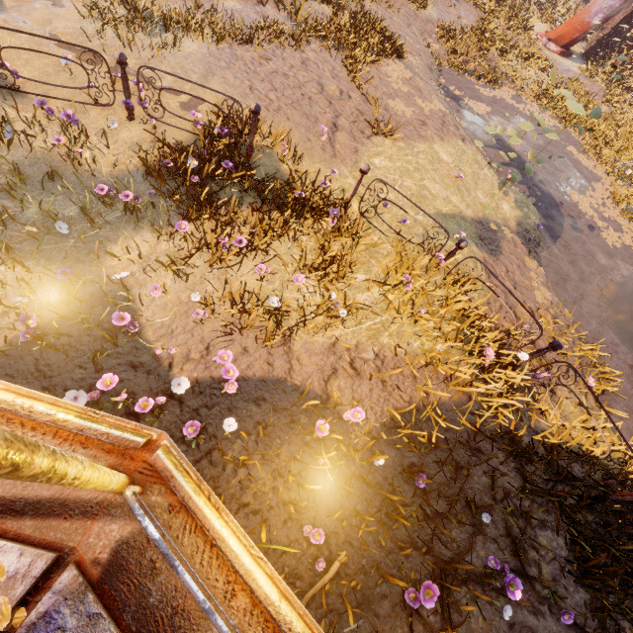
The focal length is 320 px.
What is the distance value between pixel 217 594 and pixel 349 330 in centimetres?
295

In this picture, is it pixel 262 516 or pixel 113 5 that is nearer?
pixel 262 516

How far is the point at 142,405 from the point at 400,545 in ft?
9.55

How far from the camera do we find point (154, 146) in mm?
5023

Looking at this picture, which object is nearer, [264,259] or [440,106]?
[264,259]

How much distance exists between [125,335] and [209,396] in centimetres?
143

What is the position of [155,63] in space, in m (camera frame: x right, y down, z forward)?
(-3.26, -5.12, 6.41)

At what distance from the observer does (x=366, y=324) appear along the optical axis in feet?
14.0

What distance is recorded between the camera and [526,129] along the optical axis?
296 inches

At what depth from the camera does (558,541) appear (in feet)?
11.9

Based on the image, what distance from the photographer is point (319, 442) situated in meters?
3.46

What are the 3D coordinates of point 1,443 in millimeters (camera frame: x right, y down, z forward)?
(-655, 264, 658)

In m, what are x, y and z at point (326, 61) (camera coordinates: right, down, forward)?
(0.29, -7.06, 8.77)

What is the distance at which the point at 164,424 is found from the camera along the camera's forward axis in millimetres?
3273

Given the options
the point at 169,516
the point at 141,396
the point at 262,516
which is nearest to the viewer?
the point at 169,516

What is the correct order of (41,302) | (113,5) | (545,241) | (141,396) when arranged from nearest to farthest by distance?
(141,396)
(41,302)
(113,5)
(545,241)

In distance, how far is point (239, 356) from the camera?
12.9 ft

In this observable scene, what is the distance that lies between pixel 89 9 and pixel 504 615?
38.6ft

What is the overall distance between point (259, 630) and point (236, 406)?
1.98 meters

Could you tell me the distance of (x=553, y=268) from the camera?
26.8 feet

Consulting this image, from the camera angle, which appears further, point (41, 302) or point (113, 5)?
point (113, 5)

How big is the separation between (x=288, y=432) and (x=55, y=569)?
204cm

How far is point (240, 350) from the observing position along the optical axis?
13.1ft
